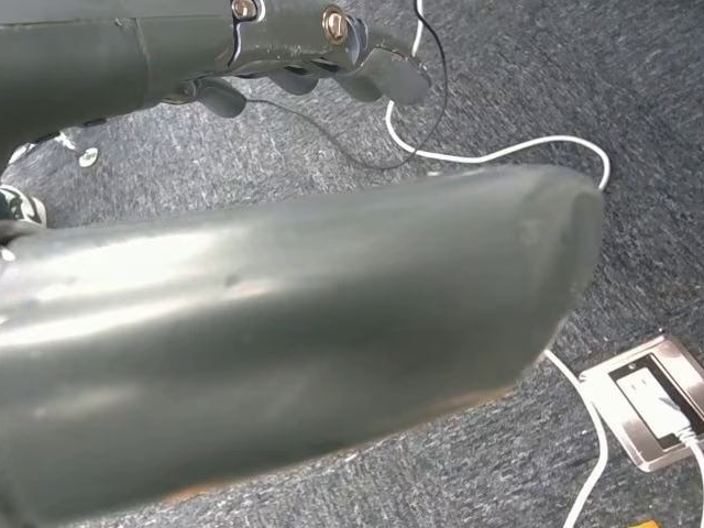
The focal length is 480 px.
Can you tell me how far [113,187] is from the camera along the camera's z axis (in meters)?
1.01

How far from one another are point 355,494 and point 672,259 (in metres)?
0.52

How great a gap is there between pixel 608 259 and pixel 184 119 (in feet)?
2.87

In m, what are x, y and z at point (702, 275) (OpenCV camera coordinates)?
(0.442, 0.015, 0.639)

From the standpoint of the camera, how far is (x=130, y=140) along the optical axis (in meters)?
1.06

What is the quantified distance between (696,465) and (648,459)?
4.6 cm

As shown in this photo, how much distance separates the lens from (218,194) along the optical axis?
3.061ft

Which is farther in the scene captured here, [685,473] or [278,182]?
[278,182]

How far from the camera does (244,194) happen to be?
916 millimetres

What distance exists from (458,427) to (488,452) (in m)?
0.05

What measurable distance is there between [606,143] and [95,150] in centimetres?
104.8

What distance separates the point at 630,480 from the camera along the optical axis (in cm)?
56.6

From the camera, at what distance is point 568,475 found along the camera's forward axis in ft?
1.91

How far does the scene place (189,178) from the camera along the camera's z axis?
96.8 cm

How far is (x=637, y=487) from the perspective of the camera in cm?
56.2

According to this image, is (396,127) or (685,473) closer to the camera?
(685,473)

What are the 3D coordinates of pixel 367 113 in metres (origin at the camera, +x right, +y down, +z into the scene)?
(0.028, -0.287, 0.918)

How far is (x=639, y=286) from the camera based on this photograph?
650 millimetres

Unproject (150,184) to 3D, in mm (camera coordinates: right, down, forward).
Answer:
(-434, -171, 990)

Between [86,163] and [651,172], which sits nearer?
[651,172]

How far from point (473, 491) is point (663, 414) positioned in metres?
0.24
